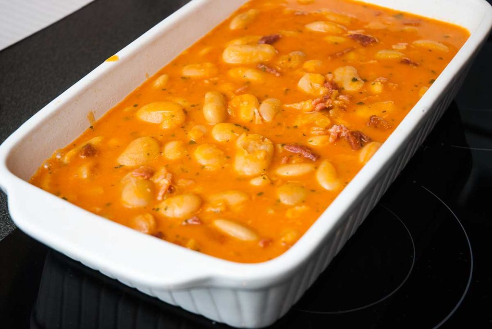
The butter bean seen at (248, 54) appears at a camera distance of 509 millimetres.
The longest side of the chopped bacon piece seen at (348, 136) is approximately 20 millimetres.
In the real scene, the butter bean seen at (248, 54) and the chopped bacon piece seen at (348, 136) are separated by 88 millimetres, point to point.
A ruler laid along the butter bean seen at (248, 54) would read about 29 millimetres.
